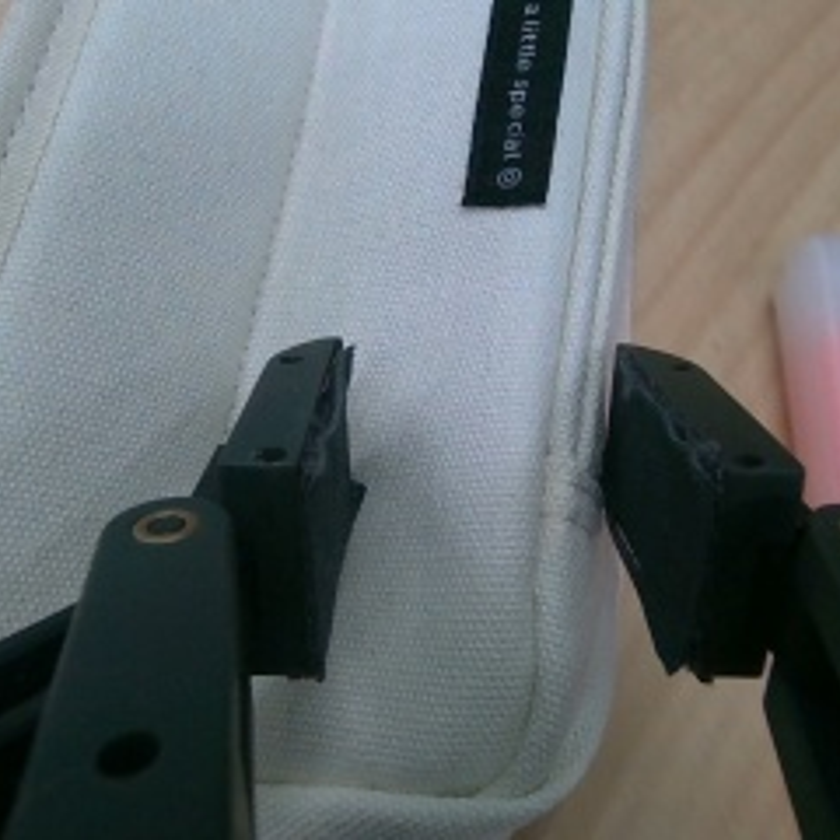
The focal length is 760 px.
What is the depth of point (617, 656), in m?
0.124
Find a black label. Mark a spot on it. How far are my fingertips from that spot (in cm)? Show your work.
Where the fingertips would meet: pixel (498, 434), depth ≈ 11.2 cm
Black label: pixel (516, 124), depth ≈ 14.1 cm
Forward = object depth − fingertip depth = 14.1 − 11.2 = 2.9 cm
Right of the fingertips ≈ 0.6 cm
Down from the fingertips ≈ -5.7 cm
Straight-line distance = √(forward² + right² + down²) = √(2.9² + 0.6² + (-5.7)²) = 6.4 cm
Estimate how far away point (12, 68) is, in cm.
14.0
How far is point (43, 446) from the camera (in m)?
0.114
